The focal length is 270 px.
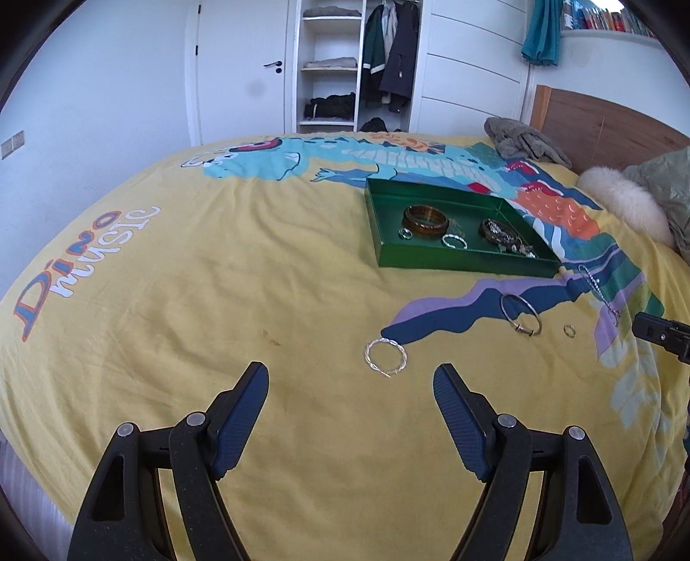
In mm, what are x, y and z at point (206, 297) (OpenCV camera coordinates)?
(-160, 4, 263)

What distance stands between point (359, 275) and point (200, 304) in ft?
0.596

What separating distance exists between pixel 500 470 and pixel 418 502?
0.456ft

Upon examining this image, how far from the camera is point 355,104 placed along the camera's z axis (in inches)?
52.79

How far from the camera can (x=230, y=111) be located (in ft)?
5.620

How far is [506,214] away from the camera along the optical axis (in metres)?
0.466

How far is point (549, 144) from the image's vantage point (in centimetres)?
66.9

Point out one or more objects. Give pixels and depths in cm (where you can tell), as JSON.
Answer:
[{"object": "brown bangle", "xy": [426, 220]}, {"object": "twisted silver ring", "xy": [385, 355]}, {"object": "green tray", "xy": [457, 259], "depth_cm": 31.5}, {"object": "yellow bedspread", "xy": [216, 281], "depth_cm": 28.3}]

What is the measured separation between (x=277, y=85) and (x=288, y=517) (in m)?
2.397

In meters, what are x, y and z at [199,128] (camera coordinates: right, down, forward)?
(-1.390, -1.515, 1.790)

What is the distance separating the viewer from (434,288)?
0.300 m

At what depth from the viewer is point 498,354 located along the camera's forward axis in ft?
0.779

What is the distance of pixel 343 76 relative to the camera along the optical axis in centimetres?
149.2

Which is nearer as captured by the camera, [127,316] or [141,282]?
[127,316]

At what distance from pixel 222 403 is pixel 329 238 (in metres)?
0.297

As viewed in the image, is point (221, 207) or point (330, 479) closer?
point (330, 479)

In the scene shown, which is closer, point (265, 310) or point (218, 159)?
point (265, 310)

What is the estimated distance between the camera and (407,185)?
18.28 inches
